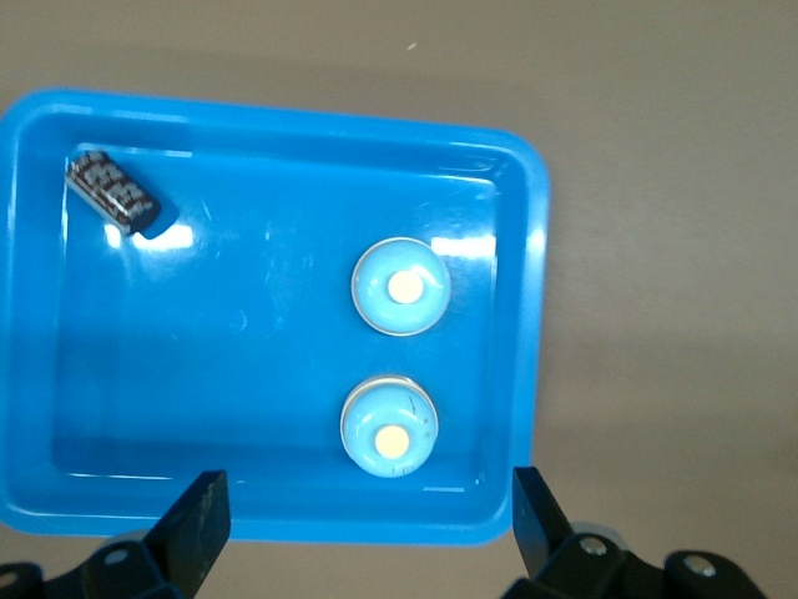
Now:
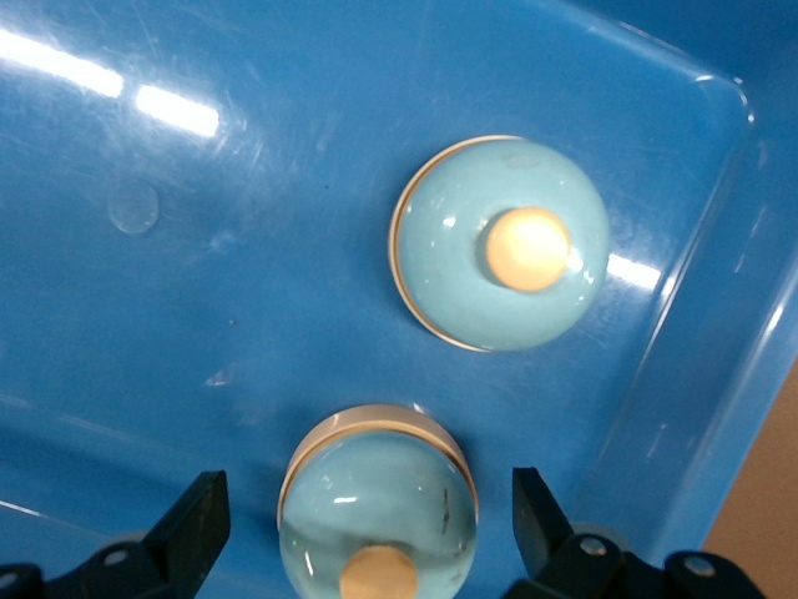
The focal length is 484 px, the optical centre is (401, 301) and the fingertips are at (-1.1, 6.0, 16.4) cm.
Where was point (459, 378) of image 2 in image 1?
[407, 351]
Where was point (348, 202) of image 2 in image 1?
[330, 287]
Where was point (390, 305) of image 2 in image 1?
[364, 327]
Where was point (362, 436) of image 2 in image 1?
[370, 389]
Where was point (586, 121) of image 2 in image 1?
[425, 217]
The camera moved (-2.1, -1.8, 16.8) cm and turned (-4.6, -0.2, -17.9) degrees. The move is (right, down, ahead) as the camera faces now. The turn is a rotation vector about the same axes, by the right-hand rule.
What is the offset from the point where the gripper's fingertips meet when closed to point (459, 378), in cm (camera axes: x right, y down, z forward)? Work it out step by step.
Same point in image 1: (407, 351)
Lens distortion: small
With the camera's turn undone = (407, 351) rotated by (4.6, 0.2, 17.9) degrees = (399, 312)
Parallax in y = 312 - 378 = -66 px
Pixels from centre = 312 - 301 = 11 px
Depth = (focal length × move down - pixels from centre × move ahead) / parallax = (484 × (-1.8) - 11 × 16.8) / (-66) = (-871.2 - 184.8) / (-66) = -1056 / (-66) = 16.0 cm
Right of the camera = (x - centre x) × depth / focal length = (459 - 401) × 16.0 / 484 = 1.9 cm
Down from the camera = (y - centre y) × depth / focal length = (378 - 301) × 16.0 / 484 = 2.5 cm
Offset = (right, down, depth) - fingertips = (1.9, 2.5, 16.0) - (-1.1, 6.0, 16.4) = (3.0, -3.5, -0.4) cm
If I closed now, would that point be between the fingertips? no
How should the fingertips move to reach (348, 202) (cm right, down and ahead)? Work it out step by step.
Same point in image 1: (330, 287)
Lens distortion: small
With the camera's turn undone = (330, 287) rotated by (4.6, 0.2, 17.9) degrees = (345, 227)
Parallax in y = 227 - 202 = 25 px
Pixels from centre = 227 - 301 = -74 px
Depth = (focal length × move down - pixels from centre × move ahead) / parallax = (484 × (-1.8) - (-74) × 16.8) / 25 = (-871.2 - (-1243.2)) / 25 = 372 / 25 = 14.9 cm
Right of the camera = (x - centre x) × depth / focal length = (348 - 401) × 14.9 / 484 = -1.6 cm
Down from the camera = (y - centre y) × depth / focal length = (202 - 301) × 14.9 / 484 = -3.0 cm
Offset = (right, down, depth) - fingertips = (-1.6, -3.0, 14.9) - (-1.1, 6.0, 16.4) = (-0.5, -9.0, -1.5) cm
If I closed now, would that point be between the fingertips? no
